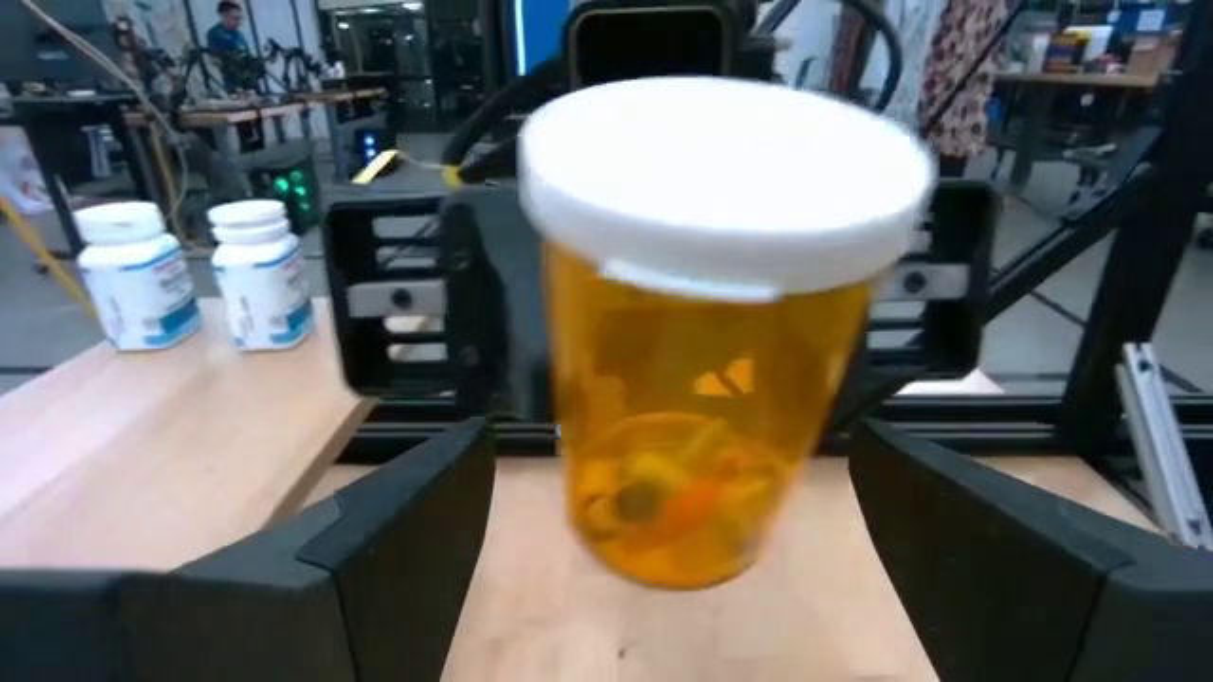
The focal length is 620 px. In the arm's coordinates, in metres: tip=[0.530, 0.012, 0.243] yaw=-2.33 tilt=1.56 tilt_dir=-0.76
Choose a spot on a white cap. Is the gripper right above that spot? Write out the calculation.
White cap: at (743, 186)
Going straight down, the gripper lands: below the image
Offset right in the image ≈ 0.004 m
Offset up in the image ≈ -0.033 m, ignoring height (the point only appears above the landing spot because of the viewpoint)
Image right, in the arm's axes = (cos(yaw), sin(yaw)) = (cos(-2.33), sin(-2.33)) = (-0.688, -0.725)
Image up, in the arm's axes = (-sin(yaw), cos(yaw)) = (0.725, -0.688)
Move = offset right · image right + offset up · image up = 0.004 · (-0.688, -0.725) + (-0.033) · (0.725, -0.688) = (-0.027, 0.020) m
Goal = tip + move = (0.530, 0.012) + (-0.027, 0.020) = (0.503, 0.032) m
Distance to move = √((-0.027)² + 0.020²) = 0.034 m
Lined up (within 0.02 m)? 0.034 ≥ 0.02, so no
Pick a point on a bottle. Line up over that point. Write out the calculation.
Bottle: at (133, 258)
Going straight down, the gripper lands: below the image
Offset right in the image ≈ -0.291 m
Offset up in the image ≈ 0.252 m
Image right, in the arm's axes = (cos(yaw), sin(yaw)) = (cos(-2.33), sin(-2.33)) = (-0.688, -0.725)
Image up, in the arm's axes = (-sin(yaw), cos(yaw)) = (0.725, -0.688)
Move = offset right · image right + offset up · image up = -0.291 · (-0.688, -0.725) + 0.252 · (0.725, -0.688) = (0.383, 0.038) m
Goal = tip + move = (0.530, 0.012) + (0.383, 0.038) = (0.913, 0.050) m
Distance to move = √(0.383² + 0.038²) = 0.385 m
Lined up before the move (within 0.02 m)? 0.385 ≥ 0.02, so no
